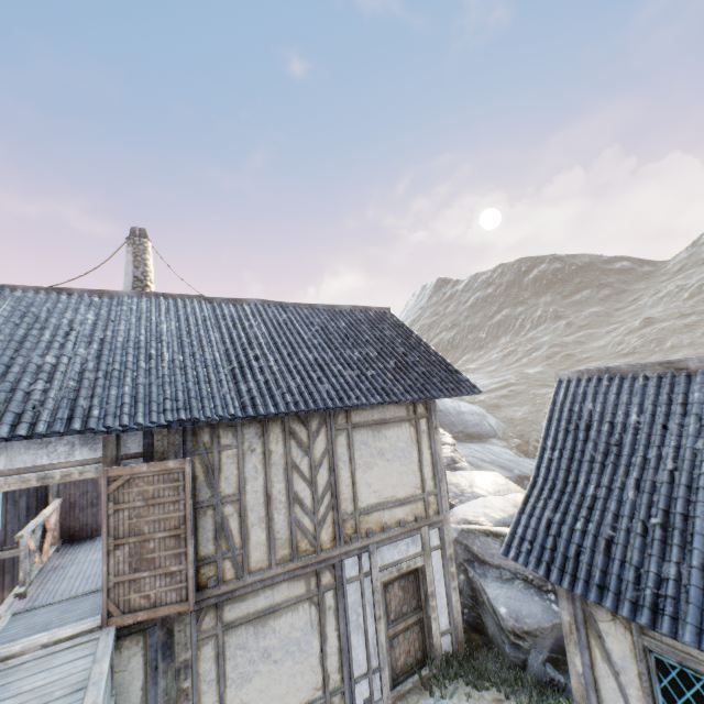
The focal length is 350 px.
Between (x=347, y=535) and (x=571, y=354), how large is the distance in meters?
62.0

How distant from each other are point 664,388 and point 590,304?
8891cm

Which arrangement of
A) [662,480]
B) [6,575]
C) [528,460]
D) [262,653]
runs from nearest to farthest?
1. [662,480]
2. [262,653]
3. [6,575]
4. [528,460]

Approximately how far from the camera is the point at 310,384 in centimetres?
716

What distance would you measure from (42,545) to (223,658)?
21.9ft

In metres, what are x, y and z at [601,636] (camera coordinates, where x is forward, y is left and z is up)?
(5.02, -3.55, -4.05)

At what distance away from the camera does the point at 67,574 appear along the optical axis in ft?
23.4

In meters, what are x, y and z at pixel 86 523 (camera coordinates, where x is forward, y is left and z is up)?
(9.23, 6.97, -4.49)

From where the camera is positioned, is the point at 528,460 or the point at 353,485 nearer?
the point at 353,485

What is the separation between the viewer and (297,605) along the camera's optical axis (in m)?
6.41

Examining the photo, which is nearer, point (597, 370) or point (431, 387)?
point (597, 370)

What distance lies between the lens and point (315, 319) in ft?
32.5

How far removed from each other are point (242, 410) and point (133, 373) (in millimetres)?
2001

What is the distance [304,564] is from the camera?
6.53 metres

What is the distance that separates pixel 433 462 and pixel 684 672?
4765 millimetres

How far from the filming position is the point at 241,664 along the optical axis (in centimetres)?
584

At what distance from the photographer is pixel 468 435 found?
3425 cm

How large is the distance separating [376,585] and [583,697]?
3.53m

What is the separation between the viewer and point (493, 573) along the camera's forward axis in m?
8.48

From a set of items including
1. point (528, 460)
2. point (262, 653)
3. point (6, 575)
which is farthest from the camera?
point (528, 460)

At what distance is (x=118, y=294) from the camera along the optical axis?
8250 mm

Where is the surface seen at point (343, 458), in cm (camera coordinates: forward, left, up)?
(730, 17, -220)

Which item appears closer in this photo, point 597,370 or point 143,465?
point 143,465
